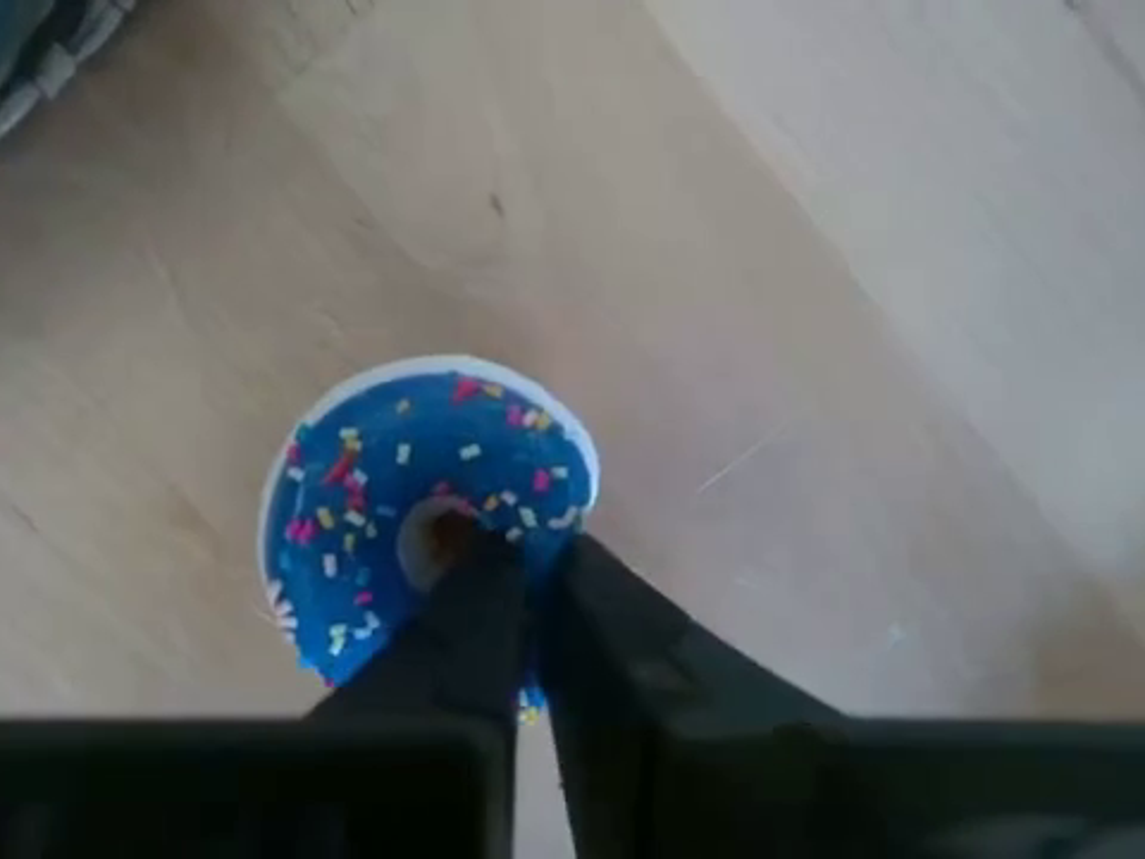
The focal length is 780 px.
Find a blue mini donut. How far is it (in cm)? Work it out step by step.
Location: (432, 440)
Opposite edges: (265, 573), (571, 417)
Apparent size = sqrt((571 - 265)**2 + (573 - 417)**2) = 343 px
Physical size ~ 4.4 cm
Depth = focal length * physical size / apparent size = 780 * 4.4 / 343 = 10.0 cm
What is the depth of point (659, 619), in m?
0.074
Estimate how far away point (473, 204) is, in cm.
11.0
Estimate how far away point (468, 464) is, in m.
0.097
